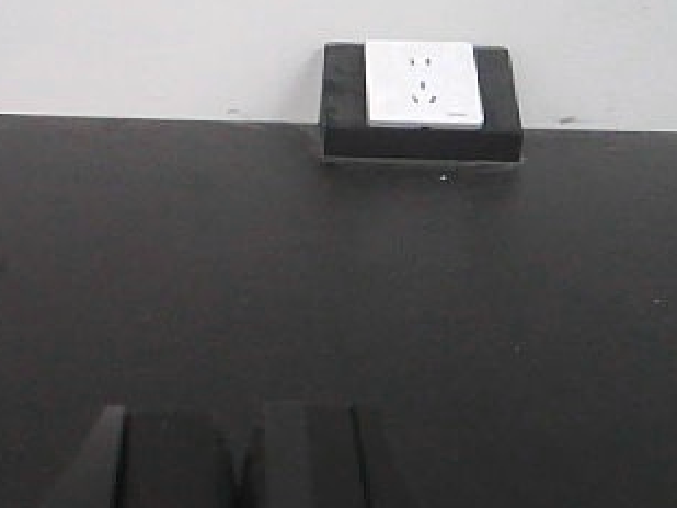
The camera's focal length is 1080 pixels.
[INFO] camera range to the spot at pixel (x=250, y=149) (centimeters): 82
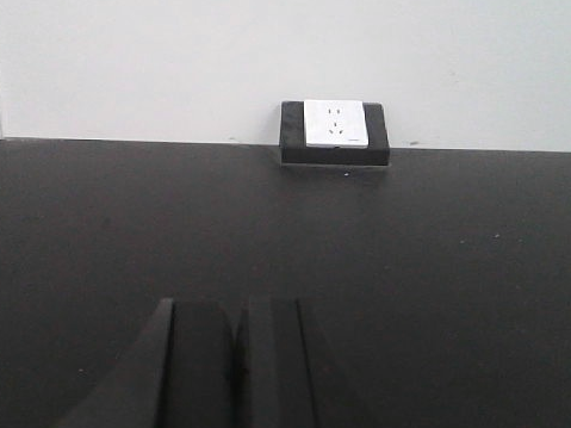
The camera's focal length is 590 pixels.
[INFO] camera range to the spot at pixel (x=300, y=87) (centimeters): 86
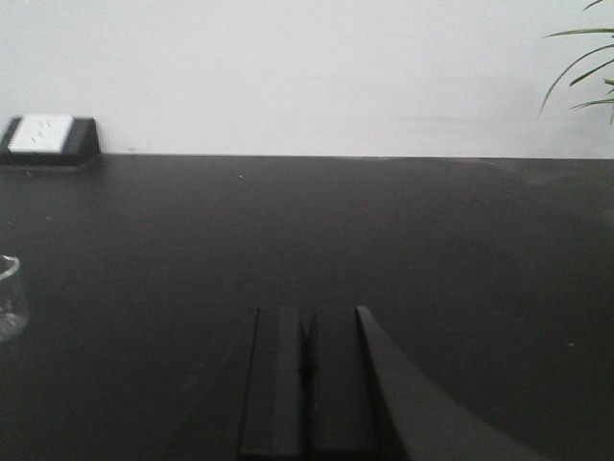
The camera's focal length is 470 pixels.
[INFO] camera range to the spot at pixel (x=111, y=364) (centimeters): 38
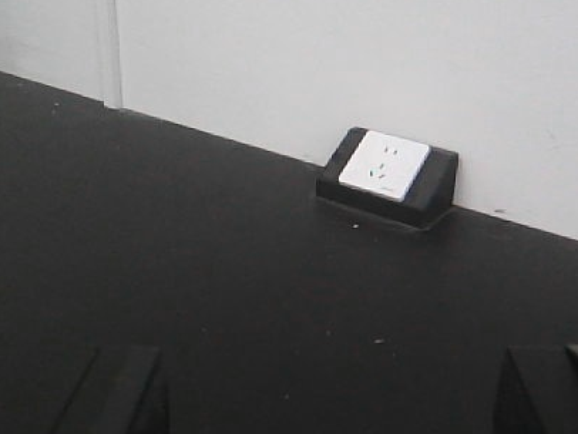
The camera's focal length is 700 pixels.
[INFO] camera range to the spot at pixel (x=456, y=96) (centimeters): 81
